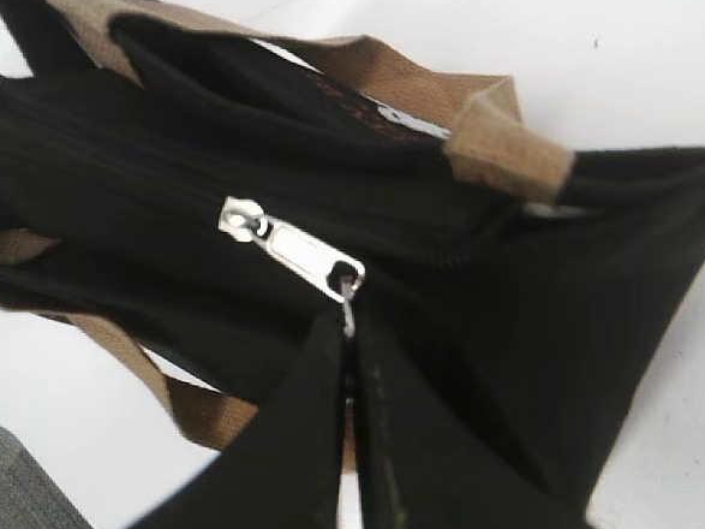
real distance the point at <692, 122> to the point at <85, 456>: 0.37 m
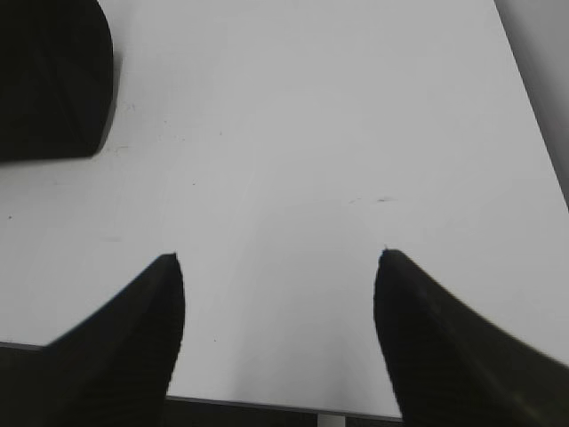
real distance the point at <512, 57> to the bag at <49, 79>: 0.45 m
